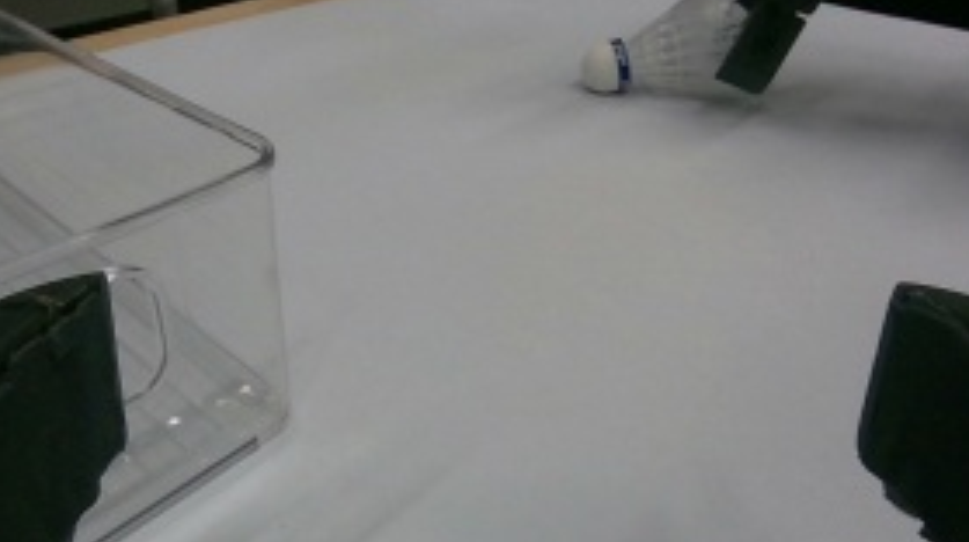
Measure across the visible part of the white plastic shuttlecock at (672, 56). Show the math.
Physical size ≈ 4.2 cm
Edge pixels: (652, 21), (691, 90)
Size in pixels = √((691 - 652)² + (90 - 21)²) = 79 px
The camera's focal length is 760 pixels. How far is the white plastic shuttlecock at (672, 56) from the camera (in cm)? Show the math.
Distance = focal length × physical size / size in pixels = 760 × 4.2 / 79 = 40.4 cm
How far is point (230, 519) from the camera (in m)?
0.176
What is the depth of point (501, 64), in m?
0.435
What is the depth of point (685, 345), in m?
0.234
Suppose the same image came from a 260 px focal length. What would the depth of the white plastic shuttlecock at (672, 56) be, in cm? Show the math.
Distance = focal length × physical size / size in pixels = 260 × 4.2 / 79 = 13.8 cm
